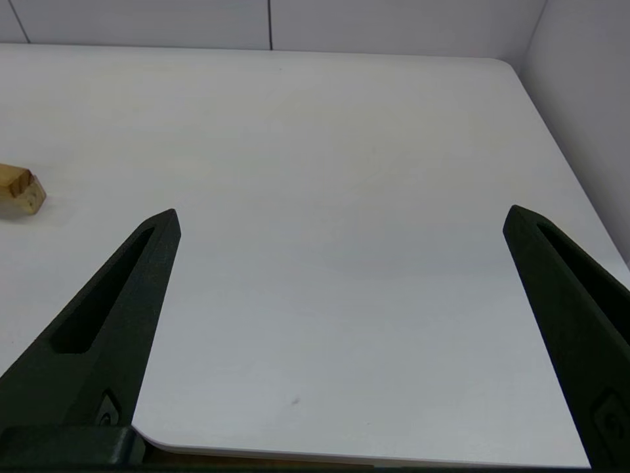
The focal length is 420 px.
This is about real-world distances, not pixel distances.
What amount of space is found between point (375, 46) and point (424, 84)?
0.108 meters

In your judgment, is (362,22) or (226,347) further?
(362,22)

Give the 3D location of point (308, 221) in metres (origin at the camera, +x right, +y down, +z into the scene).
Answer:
(-0.007, -0.015, 0.418)

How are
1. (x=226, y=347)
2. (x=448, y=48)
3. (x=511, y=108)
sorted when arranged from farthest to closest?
(x=448, y=48)
(x=511, y=108)
(x=226, y=347)

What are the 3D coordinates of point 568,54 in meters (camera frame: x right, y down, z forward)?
(0.322, -0.231, 0.549)

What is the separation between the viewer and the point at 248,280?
1.197 ft

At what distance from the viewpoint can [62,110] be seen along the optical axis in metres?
0.552

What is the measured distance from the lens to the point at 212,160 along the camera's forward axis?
1.584 ft

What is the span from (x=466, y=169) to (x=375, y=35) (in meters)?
0.297

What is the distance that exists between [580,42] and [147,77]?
0.580 meters

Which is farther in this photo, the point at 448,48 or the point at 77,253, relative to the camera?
the point at 448,48

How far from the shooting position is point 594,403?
8.4 cm

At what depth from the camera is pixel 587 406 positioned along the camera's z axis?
87 mm

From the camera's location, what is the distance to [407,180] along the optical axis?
468 millimetres

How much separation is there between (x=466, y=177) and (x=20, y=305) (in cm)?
44.9

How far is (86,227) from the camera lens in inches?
15.87

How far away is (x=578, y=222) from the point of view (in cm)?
42.9

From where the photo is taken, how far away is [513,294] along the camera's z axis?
363mm

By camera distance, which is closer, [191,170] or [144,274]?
[144,274]

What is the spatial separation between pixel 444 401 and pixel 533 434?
2.31 inches

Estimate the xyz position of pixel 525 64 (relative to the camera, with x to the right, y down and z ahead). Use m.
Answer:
(0.326, -0.266, 0.667)

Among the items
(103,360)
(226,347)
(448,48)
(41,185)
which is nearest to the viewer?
(103,360)

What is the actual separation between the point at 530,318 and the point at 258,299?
0.222 m
